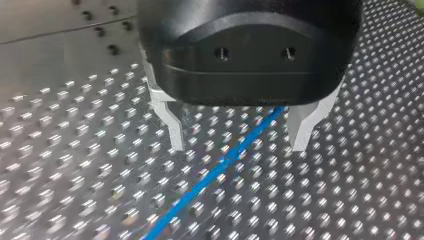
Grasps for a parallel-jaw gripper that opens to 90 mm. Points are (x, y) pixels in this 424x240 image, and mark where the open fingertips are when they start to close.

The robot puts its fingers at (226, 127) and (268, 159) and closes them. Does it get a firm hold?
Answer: Yes

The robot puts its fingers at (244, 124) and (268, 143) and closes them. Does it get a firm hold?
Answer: Yes

